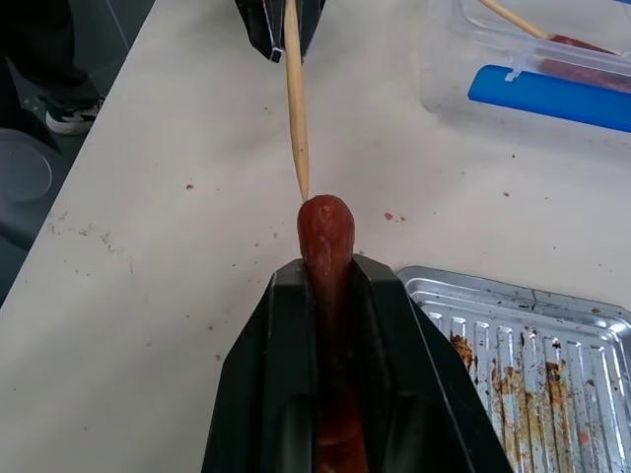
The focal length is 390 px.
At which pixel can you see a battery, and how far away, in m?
not in the image

Do you have the reddish-brown sausage in sight? (yes/no)
yes

0.6 m: is point (75,120) farther than that from the camera? (yes/no)
yes

